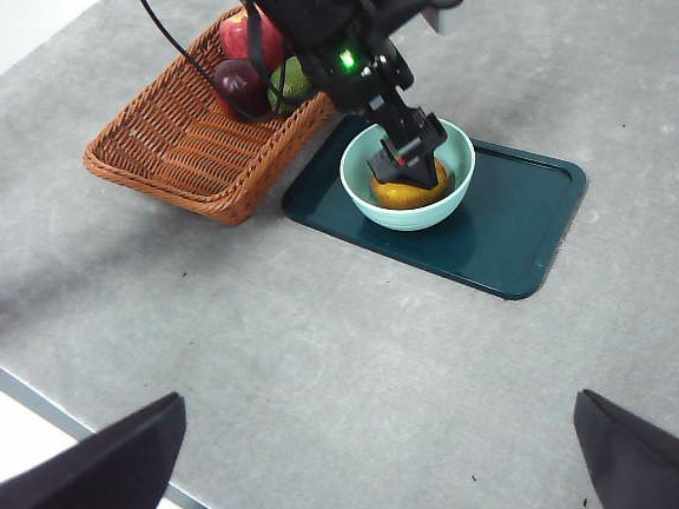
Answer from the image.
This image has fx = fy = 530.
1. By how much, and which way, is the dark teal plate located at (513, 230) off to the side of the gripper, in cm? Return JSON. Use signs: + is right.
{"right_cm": 12.2}
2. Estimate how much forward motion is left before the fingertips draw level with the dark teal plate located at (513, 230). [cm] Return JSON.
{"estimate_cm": 36.4}
